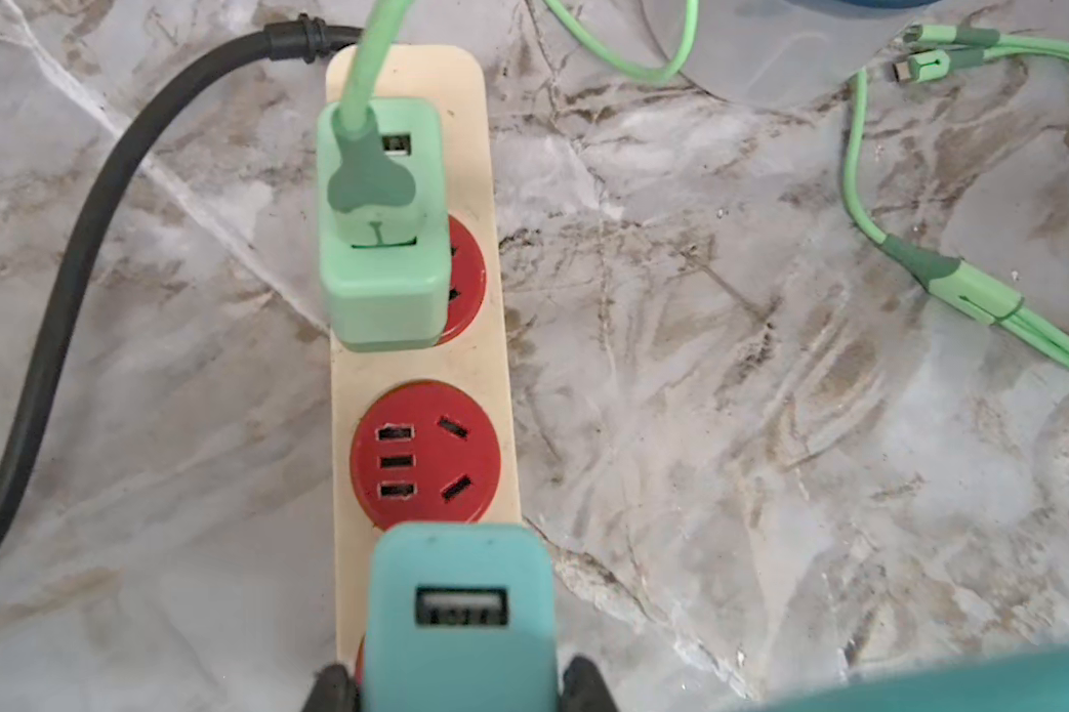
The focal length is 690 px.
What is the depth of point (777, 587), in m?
0.199
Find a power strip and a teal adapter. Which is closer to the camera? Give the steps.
Power strip: pixel (427, 71), depth ≈ 19.6 cm
Teal adapter: pixel (462, 689), depth ≈ 8.5 cm
Comparison: 8.5 < 19.6
Closer: teal adapter
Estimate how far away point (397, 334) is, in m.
0.157
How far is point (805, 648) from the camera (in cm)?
19.5
